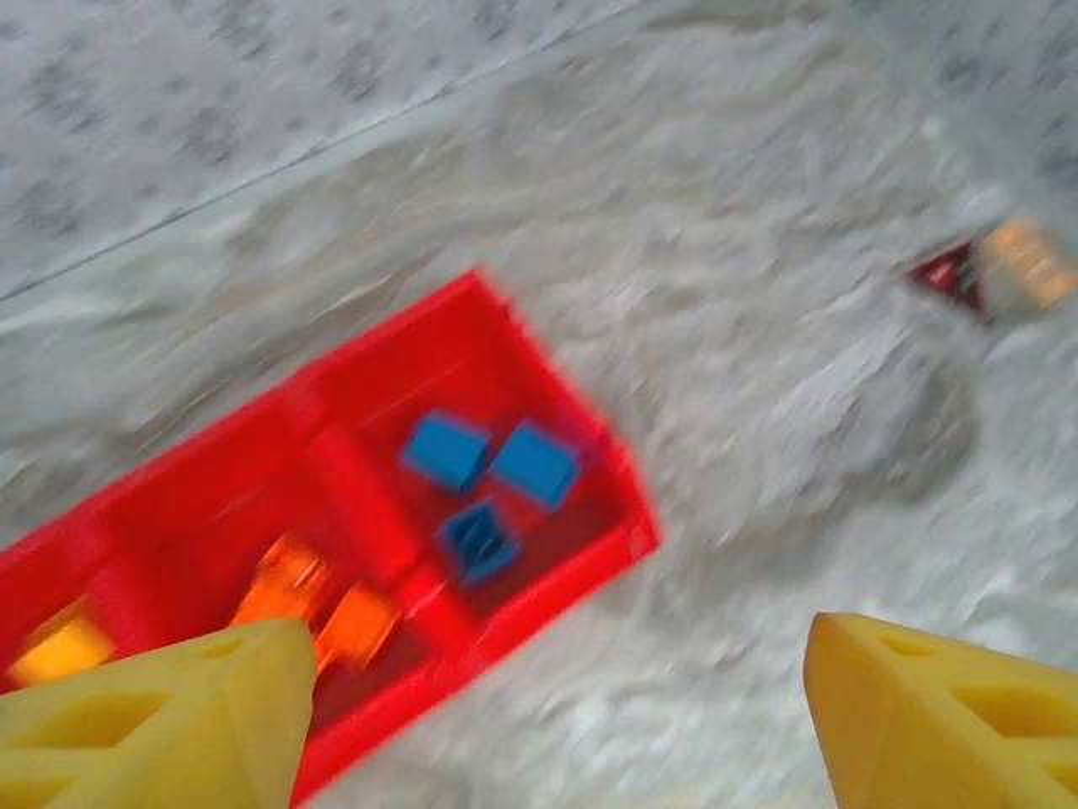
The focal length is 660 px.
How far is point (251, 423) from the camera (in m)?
0.341
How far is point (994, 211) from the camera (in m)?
0.471
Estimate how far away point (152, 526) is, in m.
0.351
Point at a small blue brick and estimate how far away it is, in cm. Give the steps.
Position in the image: (447, 447)
Opposite edges: (413, 433), (482, 467)
Size in the image = sqrt((482 - 413)^2 + (467 - 433)^2) = 77 px
Actual size: about 4.4 cm
Distance from the camera = focal length * actual size / size in the image = 660 * 4.4 / 77 = 37.7 cm
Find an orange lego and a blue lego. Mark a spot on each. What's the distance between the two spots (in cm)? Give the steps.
Orange lego: pixel (361, 622), depth: about 36.1 cm
Blue lego: pixel (536, 464), depth: about 37.3 cm
Offset in the image plane: about 12.9 cm
Depth offset = 37.3 - 36.1 = 1.2 cm
Straight-line distance = sqrt(offset in the image plane^2 + depth offset^2) = sqrt(12.9^2 + 1.2^2) = 13.0 cm
